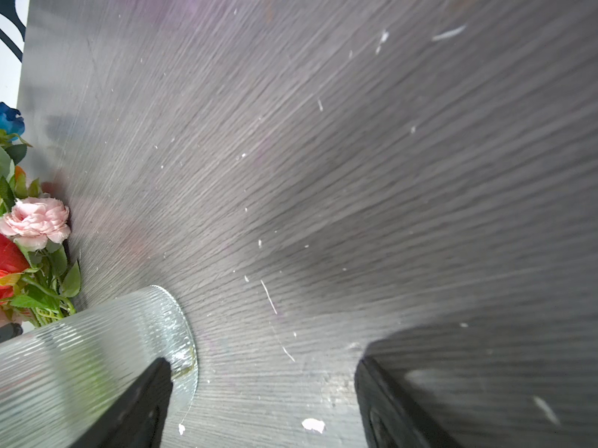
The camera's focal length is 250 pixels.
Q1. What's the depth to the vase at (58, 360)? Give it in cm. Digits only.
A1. 11.5

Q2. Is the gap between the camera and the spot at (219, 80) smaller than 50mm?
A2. no

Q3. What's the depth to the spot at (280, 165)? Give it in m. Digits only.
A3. 0.110

